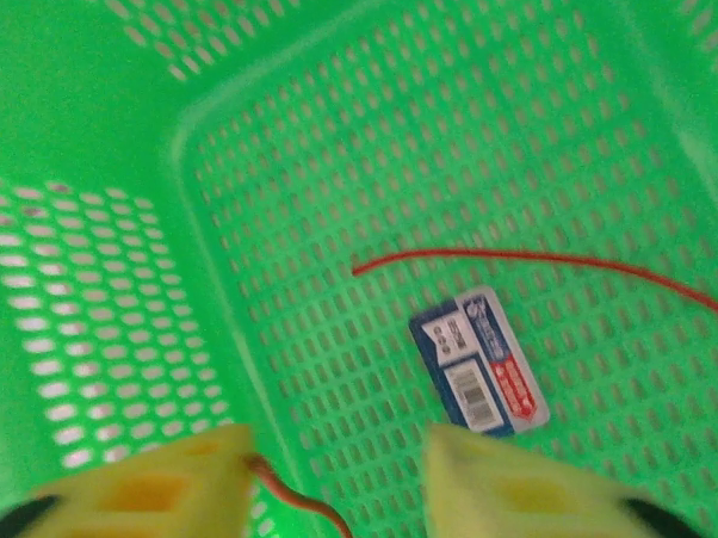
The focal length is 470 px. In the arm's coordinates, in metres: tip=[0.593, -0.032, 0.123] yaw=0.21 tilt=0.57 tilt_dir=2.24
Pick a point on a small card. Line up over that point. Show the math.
Small card: at (480, 363)
Where the gripper would land: (406, 375)
Gap right in the image ≈ 0.028 m
Gap up in the image ≈ 0.006 m
Image right, in the arm's axes = (cos(yaw), sin(yaw)) = (cos(0.21), sin(0.21)) = (0.978, 0.208)
Image up, in the arm's axes = (-sin(yaw), cos(yaw)) = (-0.208, 0.978)
Move = gap right × image right + gap up × image up = 0.028 × (0.978, 0.208) + 0.006 × (-0.208, 0.978) = (0.026, 0.012) m
Target = tip + move = (0.593, -0.032) + (0.026, 0.012) = (0.619, -0.020) m
Length of the move = √(0.026² + 0.012²) = 0.029 m
Lined up already (within 0.02 m)? 0.029 ≥ 0.02, so no
